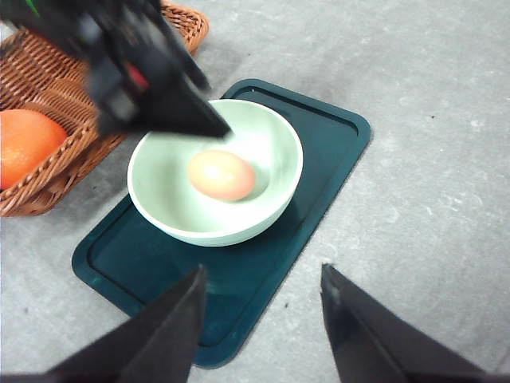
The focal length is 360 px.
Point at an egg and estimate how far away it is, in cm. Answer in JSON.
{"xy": [220, 175], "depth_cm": 29.3}
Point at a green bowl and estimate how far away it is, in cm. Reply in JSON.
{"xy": [201, 219], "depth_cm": 30.8}
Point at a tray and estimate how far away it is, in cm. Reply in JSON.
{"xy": [126, 259], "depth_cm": 30.1}
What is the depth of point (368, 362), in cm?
8.1
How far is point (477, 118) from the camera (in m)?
0.358
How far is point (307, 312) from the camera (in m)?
0.269
